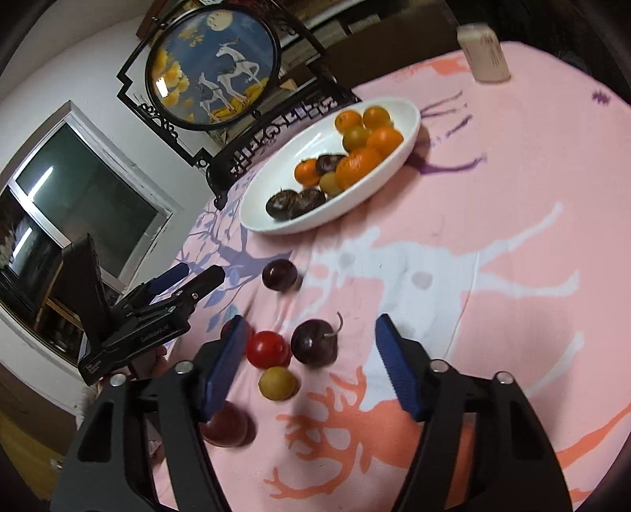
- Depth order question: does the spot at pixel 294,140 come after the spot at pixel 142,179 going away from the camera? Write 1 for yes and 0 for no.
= 0
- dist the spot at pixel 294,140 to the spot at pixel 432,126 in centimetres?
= 22.9
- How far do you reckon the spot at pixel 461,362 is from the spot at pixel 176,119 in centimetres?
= 62.1
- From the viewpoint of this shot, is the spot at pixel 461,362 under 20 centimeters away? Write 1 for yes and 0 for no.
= 1
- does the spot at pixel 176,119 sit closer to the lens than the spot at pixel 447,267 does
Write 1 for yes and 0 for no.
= 0
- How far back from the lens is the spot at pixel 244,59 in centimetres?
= 36.0
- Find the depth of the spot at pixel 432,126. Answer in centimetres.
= 22.6
